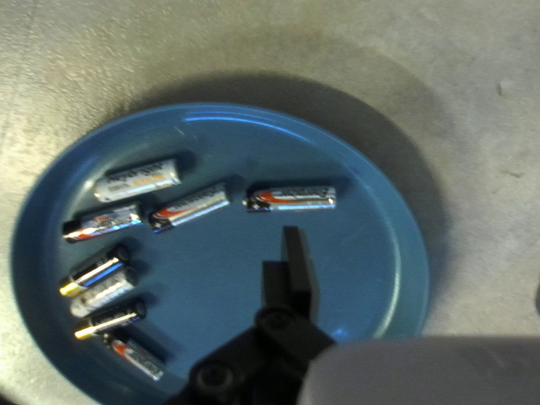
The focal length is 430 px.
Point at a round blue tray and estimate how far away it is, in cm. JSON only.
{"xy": [244, 145], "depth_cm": 23.5}
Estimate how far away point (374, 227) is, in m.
0.256
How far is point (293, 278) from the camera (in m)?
0.116
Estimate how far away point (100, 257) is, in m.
0.266
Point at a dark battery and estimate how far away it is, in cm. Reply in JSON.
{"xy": [110, 259], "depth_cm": 26.4}
